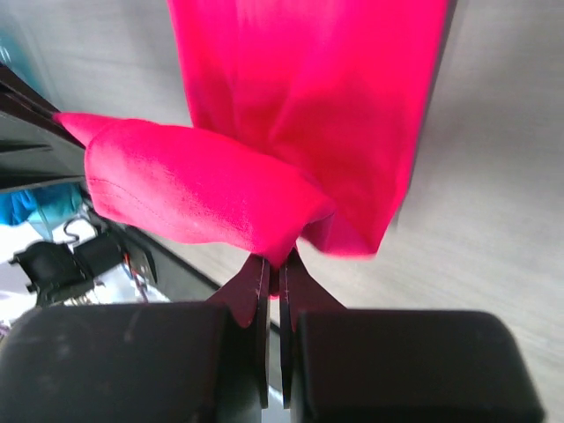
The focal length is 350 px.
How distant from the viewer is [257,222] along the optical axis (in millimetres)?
125

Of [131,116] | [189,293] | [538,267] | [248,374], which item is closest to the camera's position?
[248,374]

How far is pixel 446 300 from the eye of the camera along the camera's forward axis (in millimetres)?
198

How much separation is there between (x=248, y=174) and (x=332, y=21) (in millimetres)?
85

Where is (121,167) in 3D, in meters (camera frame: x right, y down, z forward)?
(-0.077, -0.021, 0.163)

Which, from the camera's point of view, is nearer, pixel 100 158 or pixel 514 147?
pixel 514 147

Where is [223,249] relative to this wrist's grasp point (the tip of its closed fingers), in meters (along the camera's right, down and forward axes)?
(-0.058, 0.021, 0.203)

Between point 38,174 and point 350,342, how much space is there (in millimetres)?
235

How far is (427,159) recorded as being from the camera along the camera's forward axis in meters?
0.168

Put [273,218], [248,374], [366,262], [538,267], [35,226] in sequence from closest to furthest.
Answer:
[248,374] < [273,218] < [538,267] < [366,262] < [35,226]

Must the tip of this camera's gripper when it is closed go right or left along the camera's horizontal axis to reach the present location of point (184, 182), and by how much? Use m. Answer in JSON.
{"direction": "left", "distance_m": 0.039}

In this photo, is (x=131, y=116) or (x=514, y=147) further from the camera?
(x=131, y=116)

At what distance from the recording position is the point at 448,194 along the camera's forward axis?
0.555 ft

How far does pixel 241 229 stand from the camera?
0.127 metres

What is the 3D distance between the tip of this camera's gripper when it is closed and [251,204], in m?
0.030

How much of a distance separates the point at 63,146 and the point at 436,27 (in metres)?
0.200

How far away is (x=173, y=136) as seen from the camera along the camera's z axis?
0.160 m

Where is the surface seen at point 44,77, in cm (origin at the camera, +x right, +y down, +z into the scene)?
(-33.3, -18.7, 47.5)

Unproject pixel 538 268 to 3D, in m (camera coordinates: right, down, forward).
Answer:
(0.117, 0.026, 0.156)

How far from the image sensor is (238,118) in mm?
230

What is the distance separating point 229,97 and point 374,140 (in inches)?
4.25

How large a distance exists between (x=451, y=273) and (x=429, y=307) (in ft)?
0.106

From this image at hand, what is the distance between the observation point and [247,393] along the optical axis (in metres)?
0.069

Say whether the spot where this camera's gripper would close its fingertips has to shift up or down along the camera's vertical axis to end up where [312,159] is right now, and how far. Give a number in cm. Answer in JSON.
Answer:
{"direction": "up", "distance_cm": 4.8}

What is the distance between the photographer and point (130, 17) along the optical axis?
0.276 metres

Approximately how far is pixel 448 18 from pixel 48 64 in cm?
49.6

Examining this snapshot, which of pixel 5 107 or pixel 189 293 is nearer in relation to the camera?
pixel 5 107
